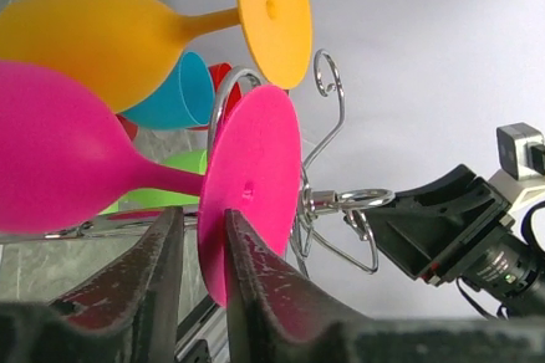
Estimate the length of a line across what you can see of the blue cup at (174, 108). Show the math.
True size ≈ 9.3 cm
Opposite edges: (153, 129), (209, 74)
Size in pixels = √((209 - 153)² + (129 - 74)²) = 78 px
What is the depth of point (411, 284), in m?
0.83
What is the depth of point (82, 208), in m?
0.19
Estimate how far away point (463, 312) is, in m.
0.81
